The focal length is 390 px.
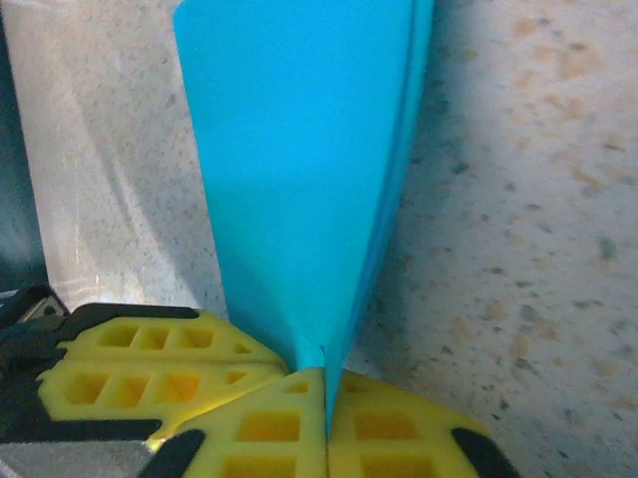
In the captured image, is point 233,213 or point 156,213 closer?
point 233,213

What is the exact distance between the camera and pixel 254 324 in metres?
0.130

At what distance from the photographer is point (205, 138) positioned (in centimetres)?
13.4

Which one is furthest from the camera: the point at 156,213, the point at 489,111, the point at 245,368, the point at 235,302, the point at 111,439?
the point at 156,213

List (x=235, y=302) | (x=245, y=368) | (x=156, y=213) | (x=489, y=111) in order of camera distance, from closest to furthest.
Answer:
(x=489, y=111)
(x=245, y=368)
(x=235, y=302)
(x=156, y=213)

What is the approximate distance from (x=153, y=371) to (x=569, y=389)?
0.318ft

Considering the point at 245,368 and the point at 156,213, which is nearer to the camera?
the point at 245,368

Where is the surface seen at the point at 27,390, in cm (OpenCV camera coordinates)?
(-7.4, 3.7, 9.8)

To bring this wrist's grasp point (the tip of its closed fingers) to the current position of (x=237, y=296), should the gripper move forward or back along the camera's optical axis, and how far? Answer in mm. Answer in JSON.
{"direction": "forward", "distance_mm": 43}

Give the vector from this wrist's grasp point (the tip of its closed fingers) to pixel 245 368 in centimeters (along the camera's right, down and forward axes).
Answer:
(-2.3, 0.1, 1.7)

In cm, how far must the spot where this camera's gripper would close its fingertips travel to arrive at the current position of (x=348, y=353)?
1.2

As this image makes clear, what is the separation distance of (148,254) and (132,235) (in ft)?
0.085

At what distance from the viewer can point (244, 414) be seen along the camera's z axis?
7.1 centimetres

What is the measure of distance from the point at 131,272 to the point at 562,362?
0.776 ft

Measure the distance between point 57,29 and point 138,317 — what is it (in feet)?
0.943

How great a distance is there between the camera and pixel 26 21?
38.7 cm

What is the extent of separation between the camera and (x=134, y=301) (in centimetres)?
24.6

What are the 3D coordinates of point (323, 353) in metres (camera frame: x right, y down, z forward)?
(0.001, 0.030, 0.105)

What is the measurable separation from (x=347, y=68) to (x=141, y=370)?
9.4cm

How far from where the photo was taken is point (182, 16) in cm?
13.2

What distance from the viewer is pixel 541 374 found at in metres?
0.065

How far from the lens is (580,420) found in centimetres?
6.2

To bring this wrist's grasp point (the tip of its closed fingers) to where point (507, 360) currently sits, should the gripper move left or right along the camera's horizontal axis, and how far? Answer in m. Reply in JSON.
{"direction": "right", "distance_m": 0.032}

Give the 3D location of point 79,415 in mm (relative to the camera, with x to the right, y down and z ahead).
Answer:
(-58, 41, 92)

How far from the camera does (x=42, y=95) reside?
0.386 m

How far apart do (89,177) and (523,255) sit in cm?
30.5

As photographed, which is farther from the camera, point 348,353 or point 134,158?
point 134,158
